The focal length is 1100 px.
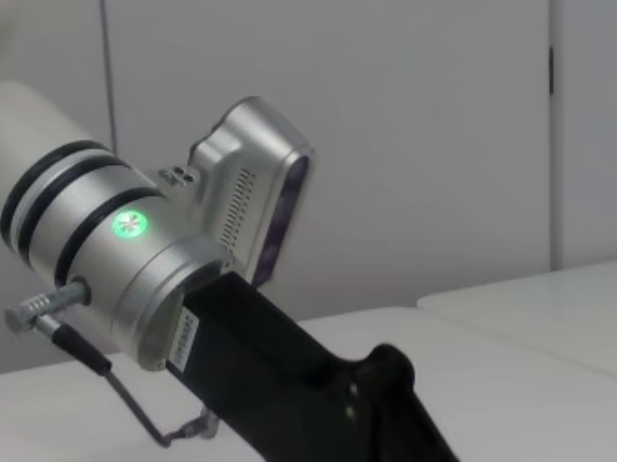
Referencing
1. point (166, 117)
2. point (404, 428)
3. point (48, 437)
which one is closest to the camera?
point (404, 428)

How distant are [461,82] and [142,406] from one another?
44.3 cm

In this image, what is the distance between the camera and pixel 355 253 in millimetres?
991

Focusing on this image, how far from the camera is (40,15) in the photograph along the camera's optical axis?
2.881 feet

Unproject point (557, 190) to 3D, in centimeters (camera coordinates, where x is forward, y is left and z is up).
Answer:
(105.3, -24.1, 4.0)

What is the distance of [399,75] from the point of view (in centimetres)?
97.5

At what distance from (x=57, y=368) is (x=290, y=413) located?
1.463 ft

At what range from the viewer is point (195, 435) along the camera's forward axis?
656mm

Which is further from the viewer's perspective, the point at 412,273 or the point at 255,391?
the point at 412,273

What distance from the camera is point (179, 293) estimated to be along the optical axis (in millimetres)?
434

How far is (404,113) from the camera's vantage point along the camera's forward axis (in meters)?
0.983

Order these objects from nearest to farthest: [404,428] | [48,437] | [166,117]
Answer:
[404,428] → [48,437] → [166,117]

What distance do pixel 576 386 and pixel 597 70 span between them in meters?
0.440

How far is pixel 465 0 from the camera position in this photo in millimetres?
984

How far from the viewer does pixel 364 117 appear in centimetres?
97.1

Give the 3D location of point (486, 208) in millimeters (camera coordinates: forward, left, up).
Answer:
(1027, -168, 21)

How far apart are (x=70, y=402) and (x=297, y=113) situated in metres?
0.334

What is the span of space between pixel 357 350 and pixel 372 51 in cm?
28.6

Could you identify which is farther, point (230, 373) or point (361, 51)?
point (361, 51)

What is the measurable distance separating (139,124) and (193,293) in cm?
50.4

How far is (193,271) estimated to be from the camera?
0.437 m

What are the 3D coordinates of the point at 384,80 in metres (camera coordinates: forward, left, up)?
(0.972, -0.068, 0.133)

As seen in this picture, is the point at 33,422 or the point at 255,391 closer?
the point at 255,391
